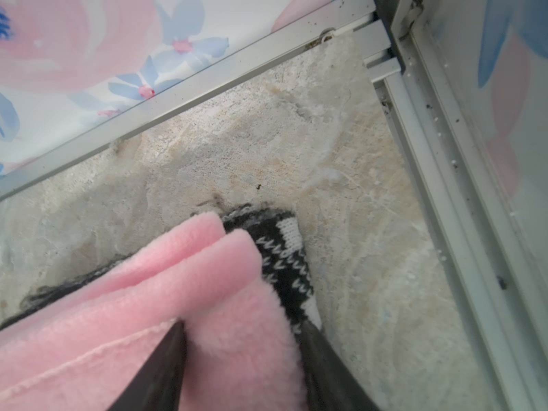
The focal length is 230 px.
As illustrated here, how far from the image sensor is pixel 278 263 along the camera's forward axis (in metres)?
0.11

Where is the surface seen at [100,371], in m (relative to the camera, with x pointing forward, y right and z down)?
(0.087, -0.071, 0.064)

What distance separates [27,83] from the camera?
15.9cm

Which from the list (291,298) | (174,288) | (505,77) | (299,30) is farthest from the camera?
(299,30)

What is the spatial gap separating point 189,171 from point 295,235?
113 millimetres

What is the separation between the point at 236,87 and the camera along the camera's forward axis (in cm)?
18.6

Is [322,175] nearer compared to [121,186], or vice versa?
[322,175]

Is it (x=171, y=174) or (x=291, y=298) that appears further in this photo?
(x=171, y=174)

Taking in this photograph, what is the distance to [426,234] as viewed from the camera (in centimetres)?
13.9

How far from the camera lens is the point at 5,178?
9.53 inches

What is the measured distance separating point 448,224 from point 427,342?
66 millimetres

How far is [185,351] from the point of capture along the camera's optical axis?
0.269 ft

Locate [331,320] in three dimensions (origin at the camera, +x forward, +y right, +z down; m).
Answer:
(0.143, 0.033, 0.064)

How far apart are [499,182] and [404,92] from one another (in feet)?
0.26

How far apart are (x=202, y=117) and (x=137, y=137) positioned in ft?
0.23

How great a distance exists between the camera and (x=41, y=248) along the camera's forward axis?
0.21m

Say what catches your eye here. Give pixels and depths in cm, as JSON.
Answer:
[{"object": "black-and-white knit", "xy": [286, 256], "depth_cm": 11.2}]

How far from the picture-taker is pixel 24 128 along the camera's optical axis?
0.19 m
